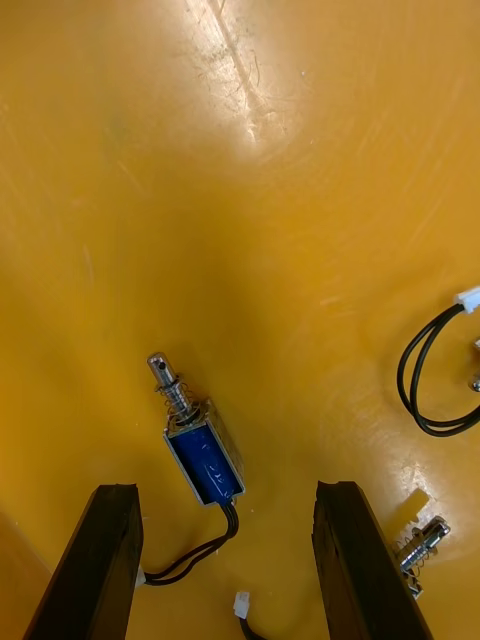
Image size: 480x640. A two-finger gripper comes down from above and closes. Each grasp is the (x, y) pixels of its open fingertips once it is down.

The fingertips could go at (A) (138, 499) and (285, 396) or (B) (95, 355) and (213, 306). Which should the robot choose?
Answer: A

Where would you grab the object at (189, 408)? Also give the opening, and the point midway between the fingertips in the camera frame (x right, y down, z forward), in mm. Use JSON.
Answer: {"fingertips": [[139, 443], [251, 399]], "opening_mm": 39, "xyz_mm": [-11, 35, 124]}

